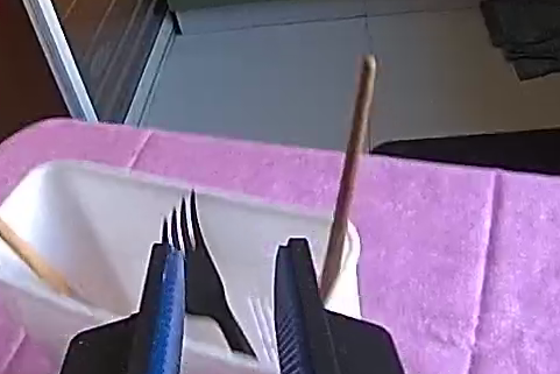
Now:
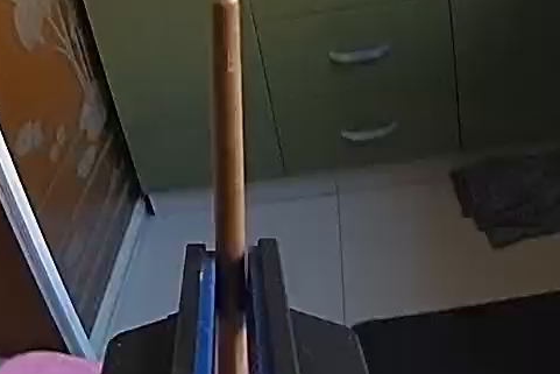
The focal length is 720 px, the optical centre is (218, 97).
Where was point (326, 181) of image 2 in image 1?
[355, 3]
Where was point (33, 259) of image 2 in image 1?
[57, 68]
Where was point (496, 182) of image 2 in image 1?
[526, 14]
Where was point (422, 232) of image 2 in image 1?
[449, 58]
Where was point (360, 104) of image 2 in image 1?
out of view
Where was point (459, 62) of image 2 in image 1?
out of view
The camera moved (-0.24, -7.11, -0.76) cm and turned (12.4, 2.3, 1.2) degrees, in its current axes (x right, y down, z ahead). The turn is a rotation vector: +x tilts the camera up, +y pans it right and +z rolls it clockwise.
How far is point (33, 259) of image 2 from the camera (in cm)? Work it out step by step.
In image 1: (57, 68)
Lens distortion: too large to triangulate
Depth ~ 135.2 cm
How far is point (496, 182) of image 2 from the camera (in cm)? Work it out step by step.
In image 1: (526, 14)
Lens distortion: too large to triangulate
Depth ~ 176.7 cm
